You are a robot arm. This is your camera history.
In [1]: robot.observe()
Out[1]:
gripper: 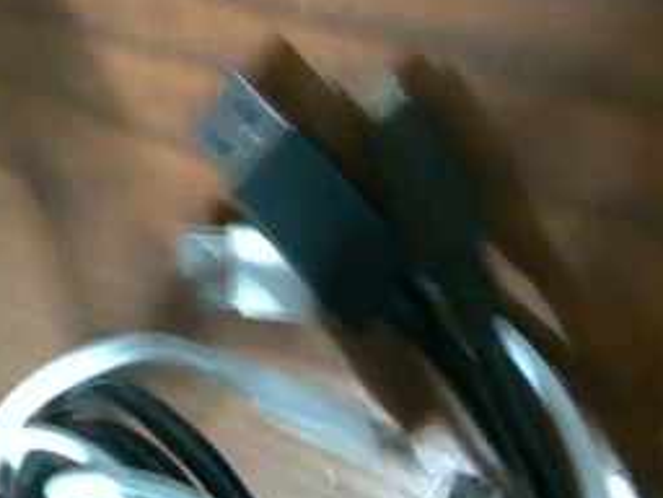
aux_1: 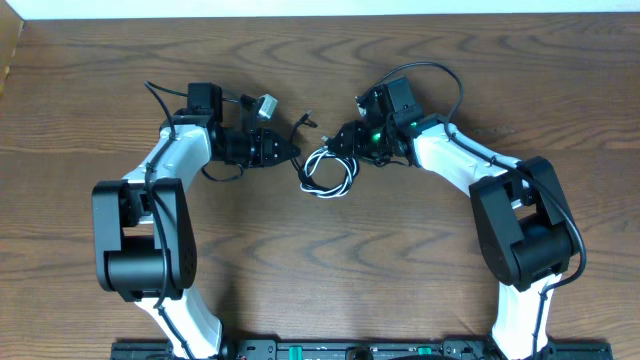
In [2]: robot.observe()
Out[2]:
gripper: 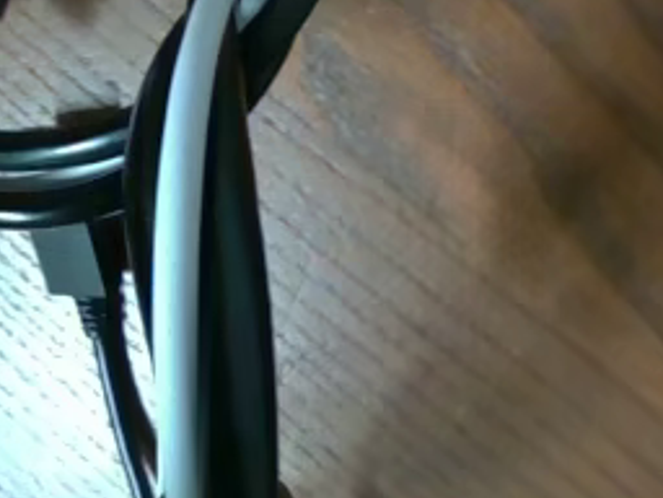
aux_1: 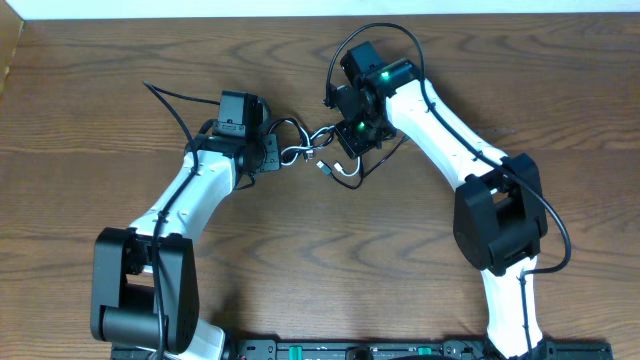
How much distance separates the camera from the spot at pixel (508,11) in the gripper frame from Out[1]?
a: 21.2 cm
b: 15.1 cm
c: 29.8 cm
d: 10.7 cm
d
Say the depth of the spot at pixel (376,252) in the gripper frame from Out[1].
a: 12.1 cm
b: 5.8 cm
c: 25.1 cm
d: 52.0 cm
a
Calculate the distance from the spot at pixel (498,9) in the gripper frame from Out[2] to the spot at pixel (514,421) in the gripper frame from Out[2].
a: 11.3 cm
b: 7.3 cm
b
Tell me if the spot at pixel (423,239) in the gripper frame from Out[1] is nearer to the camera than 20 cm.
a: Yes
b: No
a
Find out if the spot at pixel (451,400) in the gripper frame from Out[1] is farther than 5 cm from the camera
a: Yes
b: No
a
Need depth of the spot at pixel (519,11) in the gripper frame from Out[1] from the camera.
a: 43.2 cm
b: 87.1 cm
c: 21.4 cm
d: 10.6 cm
d
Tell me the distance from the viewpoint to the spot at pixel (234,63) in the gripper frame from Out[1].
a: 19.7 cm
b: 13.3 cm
b
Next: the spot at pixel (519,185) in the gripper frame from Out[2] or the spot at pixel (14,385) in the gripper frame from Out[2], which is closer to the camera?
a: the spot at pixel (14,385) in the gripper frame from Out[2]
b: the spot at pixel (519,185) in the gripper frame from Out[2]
b
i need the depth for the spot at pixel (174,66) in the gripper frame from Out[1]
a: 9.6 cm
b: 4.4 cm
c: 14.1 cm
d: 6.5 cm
c
